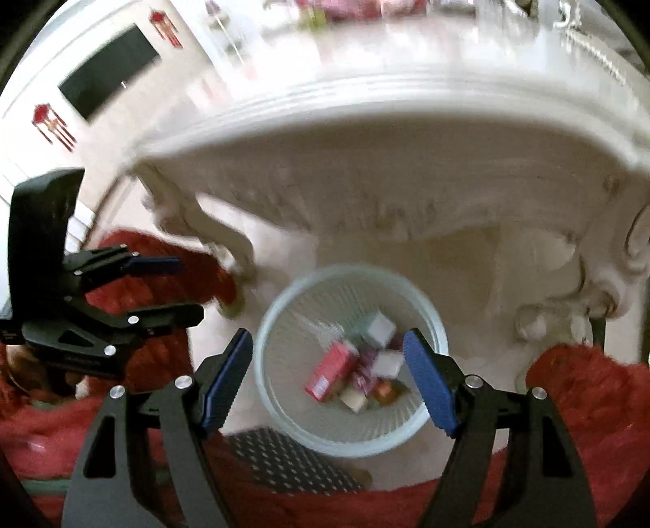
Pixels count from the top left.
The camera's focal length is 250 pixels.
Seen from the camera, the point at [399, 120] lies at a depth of 11.3 cm.
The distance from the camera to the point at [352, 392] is 36.4 cm.
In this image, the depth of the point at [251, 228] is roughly 77.3 cm.
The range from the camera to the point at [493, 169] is 13.6 cm.
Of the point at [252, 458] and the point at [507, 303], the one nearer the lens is the point at [252, 458].
